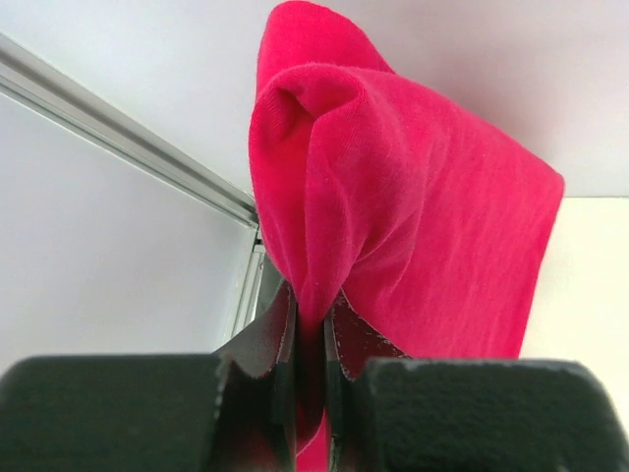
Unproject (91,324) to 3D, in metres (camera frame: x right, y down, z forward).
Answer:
(-0.215, 0.078, 0.365)

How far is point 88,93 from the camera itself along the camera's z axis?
12.43 inches

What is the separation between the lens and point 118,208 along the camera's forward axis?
0.379 metres

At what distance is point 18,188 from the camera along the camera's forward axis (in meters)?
0.302

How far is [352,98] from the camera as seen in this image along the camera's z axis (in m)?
0.111

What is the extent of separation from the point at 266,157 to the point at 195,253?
1.263 ft

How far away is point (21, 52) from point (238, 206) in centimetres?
27.4

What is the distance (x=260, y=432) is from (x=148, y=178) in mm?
400

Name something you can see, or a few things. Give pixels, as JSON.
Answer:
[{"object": "red cloth", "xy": [423, 226]}]

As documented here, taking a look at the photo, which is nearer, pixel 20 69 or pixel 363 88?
pixel 363 88

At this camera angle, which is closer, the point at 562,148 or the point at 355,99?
the point at 355,99

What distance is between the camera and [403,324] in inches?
7.38

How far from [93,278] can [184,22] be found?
25.6 centimetres

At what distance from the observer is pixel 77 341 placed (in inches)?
13.94

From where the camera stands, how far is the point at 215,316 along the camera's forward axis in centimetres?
51.2

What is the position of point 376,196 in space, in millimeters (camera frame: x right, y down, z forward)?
(20, -15, 128)

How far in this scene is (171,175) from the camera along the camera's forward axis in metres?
0.414

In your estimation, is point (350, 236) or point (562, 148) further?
point (562, 148)
